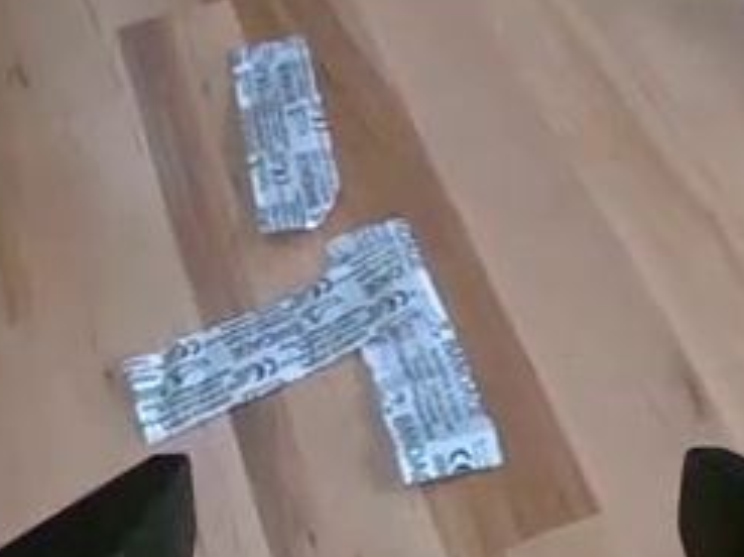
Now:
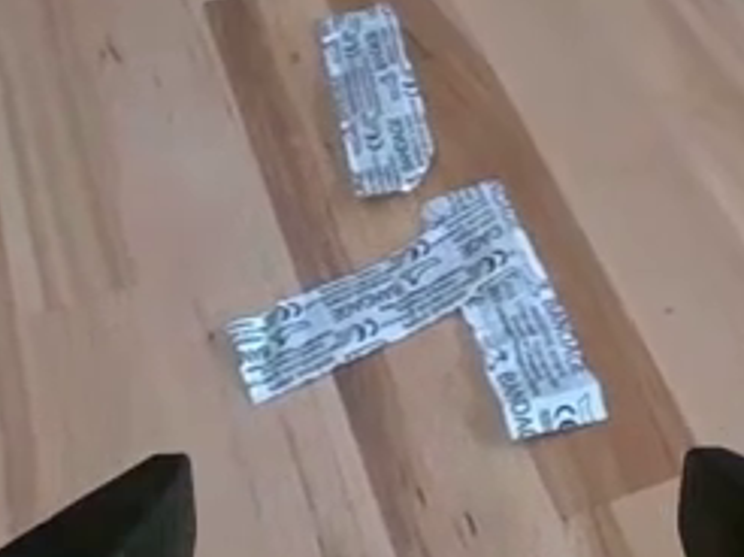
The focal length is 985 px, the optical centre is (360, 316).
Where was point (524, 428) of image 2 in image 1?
[418, 472]
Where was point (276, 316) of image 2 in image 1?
[174, 353]
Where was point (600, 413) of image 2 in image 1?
[495, 458]
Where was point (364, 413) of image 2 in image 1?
[258, 454]
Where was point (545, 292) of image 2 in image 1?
[446, 333]
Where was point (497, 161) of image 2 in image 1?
[403, 200]
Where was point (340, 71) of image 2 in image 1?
[249, 103]
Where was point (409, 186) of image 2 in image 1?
[314, 222]
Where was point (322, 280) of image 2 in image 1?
[223, 317]
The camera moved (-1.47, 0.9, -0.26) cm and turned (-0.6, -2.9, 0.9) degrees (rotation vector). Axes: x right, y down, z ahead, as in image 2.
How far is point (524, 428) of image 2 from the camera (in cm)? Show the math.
Match in image 1: (418, 472)
Lens distortion: small
With the camera's turn undone = (418, 472) rotated by (0.6, 2.9, -0.9) degrees = (470, 461)
Parallax in x = 470 − 524 = -54 px
Pixels from centre = 470 − 360 = 110 px
Depth = (focal length × move right − pixels from centre × move ahead) ÷ parallax = (985 × (-1.47) − 110 × (-0.26)) ÷ (-54) = (-1447.95 − (-28.6)) ÷ (-54) = -1419.35 ÷ (-54) = 26.3 cm
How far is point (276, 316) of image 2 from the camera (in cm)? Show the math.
Match in image 1: (174, 353)
Lens distortion: small
With the camera's turn undone = (174, 353) rotated by (0.6, 2.9, -0.9) degrees = (226, 345)
Parallax in x = 226 − 276 = -50 px
Pixels from centre = 226 − 360 = -134 px
Depth = (focal length × move right − pixels from centre × move ahead) ÷ parallax = (985 × (-1.47) − (-134) × (-0.26)) ÷ (-50) = (-1447.95 − 34.84) ÷ (-50) = -1482.79 ÷ (-50) = 29.7 cm
